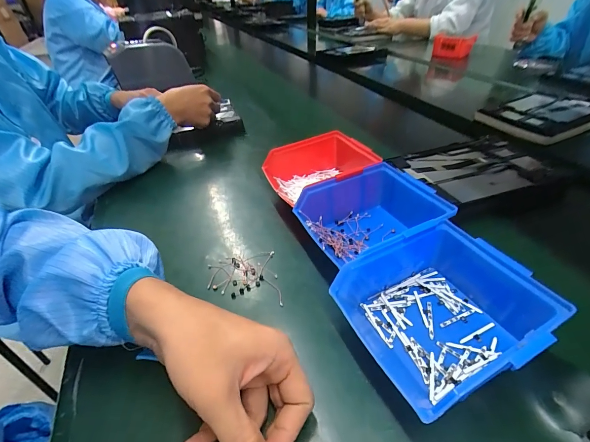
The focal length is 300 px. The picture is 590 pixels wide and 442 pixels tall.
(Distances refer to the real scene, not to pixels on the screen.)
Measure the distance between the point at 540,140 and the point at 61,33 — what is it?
1949mm

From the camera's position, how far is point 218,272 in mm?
350

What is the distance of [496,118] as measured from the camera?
0.618 meters

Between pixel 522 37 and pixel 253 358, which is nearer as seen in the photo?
pixel 253 358

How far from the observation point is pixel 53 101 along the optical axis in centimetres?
71.5

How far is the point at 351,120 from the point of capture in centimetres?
87.3

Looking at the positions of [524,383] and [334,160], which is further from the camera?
[334,160]

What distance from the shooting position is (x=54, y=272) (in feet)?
0.743

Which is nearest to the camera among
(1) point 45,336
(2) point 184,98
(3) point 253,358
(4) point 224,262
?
(3) point 253,358

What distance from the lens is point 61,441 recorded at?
0.226 meters

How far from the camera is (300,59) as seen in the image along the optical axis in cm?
130.2

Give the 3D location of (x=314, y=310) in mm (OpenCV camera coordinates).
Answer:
(19, 88, 300)

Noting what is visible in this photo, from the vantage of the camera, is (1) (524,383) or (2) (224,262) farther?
(2) (224,262)

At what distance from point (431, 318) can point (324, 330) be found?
101mm

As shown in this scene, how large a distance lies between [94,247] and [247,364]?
0.157m

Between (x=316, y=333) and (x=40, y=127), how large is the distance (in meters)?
0.711

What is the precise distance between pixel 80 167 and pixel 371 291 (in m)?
0.452

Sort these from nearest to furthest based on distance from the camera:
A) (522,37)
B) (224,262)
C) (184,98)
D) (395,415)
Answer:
(395,415) → (224,262) → (184,98) → (522,37)

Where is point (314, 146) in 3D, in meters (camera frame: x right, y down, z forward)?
(0.029, -0.112, 0.451)

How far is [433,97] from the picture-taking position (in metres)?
1.209

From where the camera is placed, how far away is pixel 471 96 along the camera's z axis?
3.881 feet

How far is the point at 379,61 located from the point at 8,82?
1.138 metres

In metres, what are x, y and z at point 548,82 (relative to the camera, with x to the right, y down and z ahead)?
(0.654, -0.358, 0.779)
